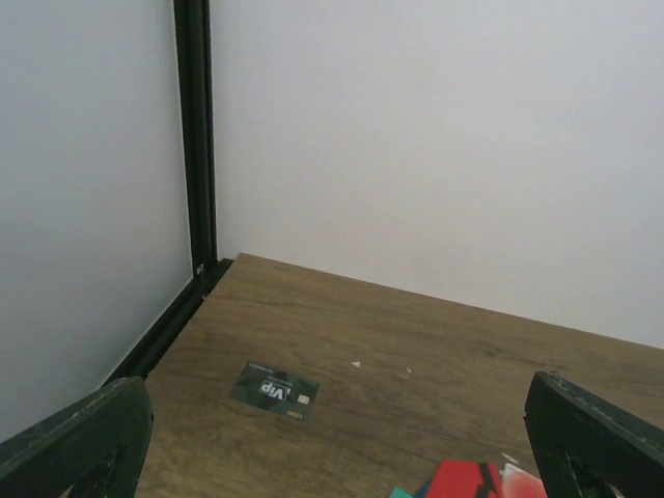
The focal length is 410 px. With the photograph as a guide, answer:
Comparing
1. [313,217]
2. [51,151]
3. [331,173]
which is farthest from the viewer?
[313,217]

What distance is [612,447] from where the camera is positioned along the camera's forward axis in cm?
6.6

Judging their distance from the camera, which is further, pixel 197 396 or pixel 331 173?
pixel 331 173

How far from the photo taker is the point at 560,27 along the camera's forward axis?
0.402 m

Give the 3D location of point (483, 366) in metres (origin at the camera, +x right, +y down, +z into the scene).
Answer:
(0.183, 0.141, 0.501)

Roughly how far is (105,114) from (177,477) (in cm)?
33.1

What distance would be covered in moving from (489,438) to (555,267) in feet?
0.834

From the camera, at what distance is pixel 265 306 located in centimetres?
54.2

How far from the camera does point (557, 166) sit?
475 mm

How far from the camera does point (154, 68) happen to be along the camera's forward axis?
42.5 centimetres

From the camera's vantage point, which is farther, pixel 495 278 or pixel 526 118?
pixel 495 278

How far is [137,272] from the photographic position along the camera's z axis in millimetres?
483

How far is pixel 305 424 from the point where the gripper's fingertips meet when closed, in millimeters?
340

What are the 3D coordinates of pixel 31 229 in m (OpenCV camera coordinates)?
(-0.244, -0.018, 0.321)

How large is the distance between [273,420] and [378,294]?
9.86 inches

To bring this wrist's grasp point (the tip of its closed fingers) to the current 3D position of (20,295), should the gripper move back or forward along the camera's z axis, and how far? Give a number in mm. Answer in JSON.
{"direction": "forward", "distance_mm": 229}

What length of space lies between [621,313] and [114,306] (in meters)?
0.657

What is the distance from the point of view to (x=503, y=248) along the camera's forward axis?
1.785 ft

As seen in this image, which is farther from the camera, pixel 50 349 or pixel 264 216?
pixel 264 216

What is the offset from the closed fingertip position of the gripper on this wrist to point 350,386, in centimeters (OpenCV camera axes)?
(1.5, 11.4, 35.6)

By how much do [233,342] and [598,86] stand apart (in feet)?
1.609

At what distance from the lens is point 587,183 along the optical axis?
1.568 ft

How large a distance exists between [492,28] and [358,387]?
40.6 centimetres

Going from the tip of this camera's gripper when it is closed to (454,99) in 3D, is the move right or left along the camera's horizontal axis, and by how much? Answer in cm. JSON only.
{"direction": "right", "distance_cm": 13.4}

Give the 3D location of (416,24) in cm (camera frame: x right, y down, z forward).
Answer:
(8.5, -24.1, 42.6)

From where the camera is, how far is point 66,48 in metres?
0.315

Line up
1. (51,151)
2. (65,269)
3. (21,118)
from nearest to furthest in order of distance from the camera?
(21,118) → (51,151) → (65,269)
